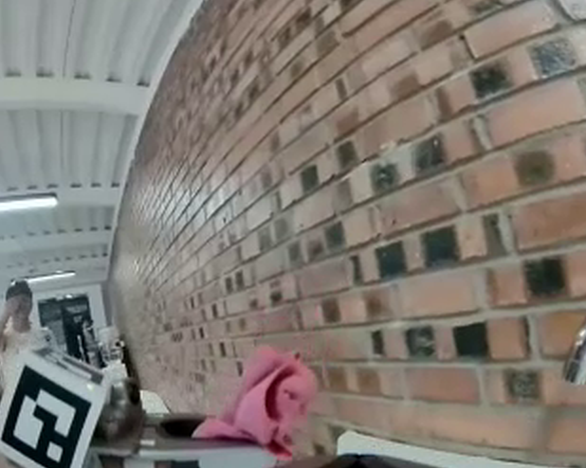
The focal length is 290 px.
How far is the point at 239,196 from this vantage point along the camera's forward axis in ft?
2.450

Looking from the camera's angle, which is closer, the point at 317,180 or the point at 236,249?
the point at 317,180

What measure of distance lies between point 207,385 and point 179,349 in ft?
1.170

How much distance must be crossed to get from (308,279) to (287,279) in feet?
0.217

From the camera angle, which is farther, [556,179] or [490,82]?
[490,82]

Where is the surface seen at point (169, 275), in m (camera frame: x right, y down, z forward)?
(-0.575, 0.172, 1.328)

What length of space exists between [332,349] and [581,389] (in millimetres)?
383

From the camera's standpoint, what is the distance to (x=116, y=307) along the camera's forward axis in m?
3.935

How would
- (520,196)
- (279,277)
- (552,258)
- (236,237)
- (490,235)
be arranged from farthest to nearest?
(236,237), (279,277), (490,235), (520,196), (552,258)

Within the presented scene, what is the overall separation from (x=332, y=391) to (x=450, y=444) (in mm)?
238

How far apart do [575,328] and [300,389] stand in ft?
0.920

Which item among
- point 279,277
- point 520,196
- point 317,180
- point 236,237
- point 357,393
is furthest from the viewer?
point 236,237

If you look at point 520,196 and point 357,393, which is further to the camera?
point 357,393

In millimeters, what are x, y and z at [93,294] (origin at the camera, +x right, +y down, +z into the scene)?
(-3195, 775, 4252)

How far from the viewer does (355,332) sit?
1.414 feet

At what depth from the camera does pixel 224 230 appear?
32.19 inches

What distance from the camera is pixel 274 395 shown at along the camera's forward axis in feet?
0.582

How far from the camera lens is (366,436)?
39.0 cm

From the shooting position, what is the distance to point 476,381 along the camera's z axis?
26.7cm

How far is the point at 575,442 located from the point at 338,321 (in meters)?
0.386

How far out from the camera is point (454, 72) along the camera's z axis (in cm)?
32.4

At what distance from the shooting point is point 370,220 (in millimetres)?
418

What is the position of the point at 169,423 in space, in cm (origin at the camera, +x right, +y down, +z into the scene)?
(-10.9, 14.5, 19.8)
